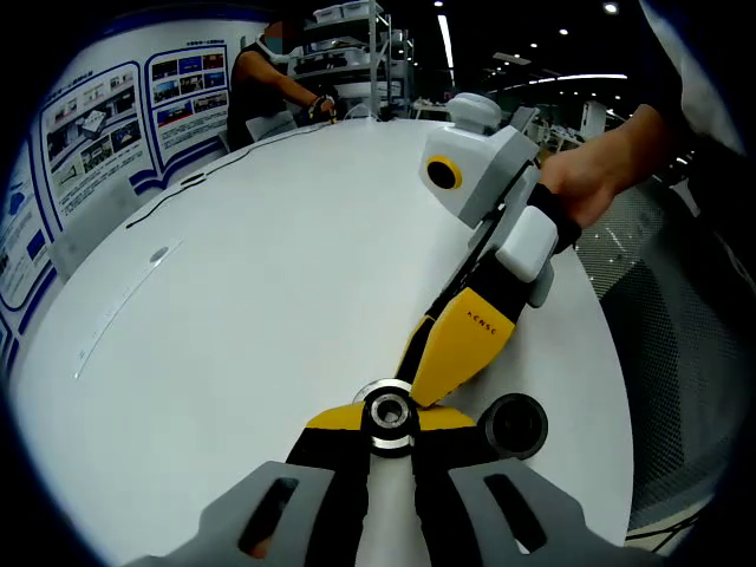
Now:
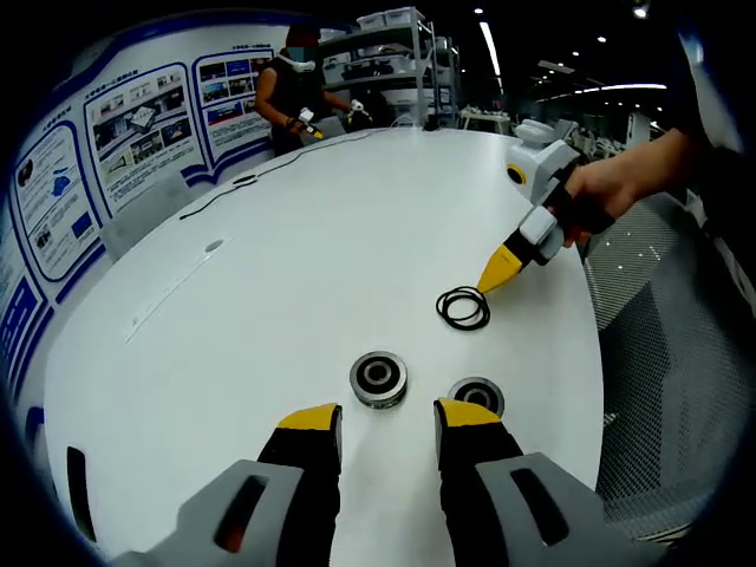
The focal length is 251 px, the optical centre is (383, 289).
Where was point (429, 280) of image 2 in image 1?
[419, 279]
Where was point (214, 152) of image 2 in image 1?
[163, 156]
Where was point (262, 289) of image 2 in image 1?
[216, 306]
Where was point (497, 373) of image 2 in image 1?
[521, 383]
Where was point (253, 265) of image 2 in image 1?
[203, 275]
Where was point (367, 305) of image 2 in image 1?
[351, 316]
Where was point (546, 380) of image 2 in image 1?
[569, 382]
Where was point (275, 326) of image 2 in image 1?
[237, 354]
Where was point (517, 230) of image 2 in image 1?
moved
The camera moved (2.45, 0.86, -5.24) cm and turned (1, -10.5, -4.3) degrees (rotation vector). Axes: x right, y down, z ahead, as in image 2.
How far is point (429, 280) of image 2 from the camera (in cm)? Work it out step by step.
In image 1: (419, 279)
Lens distortion: small
Without the rotation = (419, 279) rotated by (-1, 10.5, 4.3) degrees = (468, 288)
Parallax in x = 468 − 429 = 39 px
Pixels from centre = 468 − 383 = 85 px
Depth = (focal length × move right − pixels from centre × move ahead) ÷ parallax = (251 × 2.45 − 85 × (-5.24)) ÷ 39 = (614.95 − (-445.4)) ÷ 39 = 1060.35 ÷ 39 = 27.2 cm
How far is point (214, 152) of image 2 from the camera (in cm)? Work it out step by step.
In image 1: (163, 156)
Lens distortion: too large to triangulate
Depth by eye ≈ 155.7 cm
